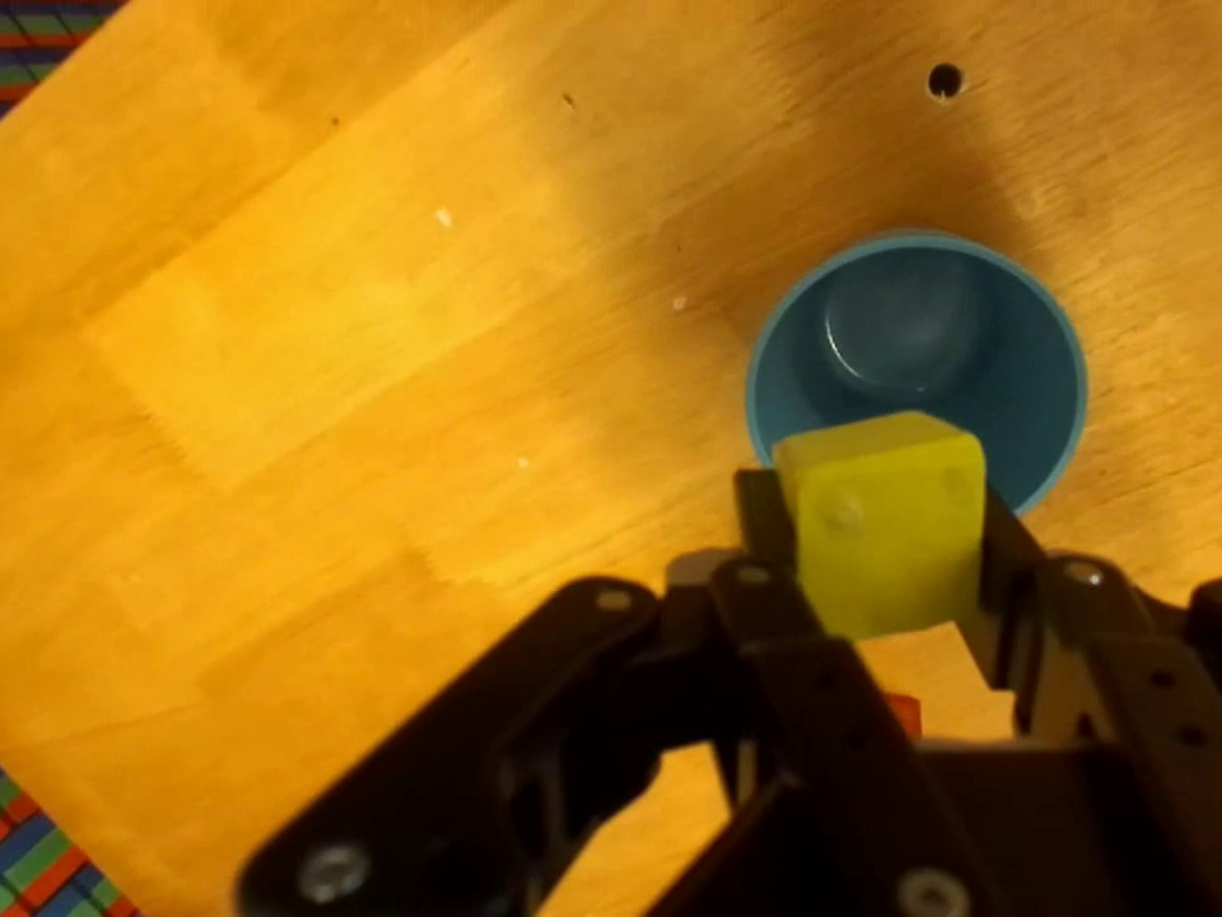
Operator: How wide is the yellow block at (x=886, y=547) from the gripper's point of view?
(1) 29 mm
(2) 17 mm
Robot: (1)
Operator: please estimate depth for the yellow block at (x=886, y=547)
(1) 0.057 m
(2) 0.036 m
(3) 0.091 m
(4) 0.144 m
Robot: (4)
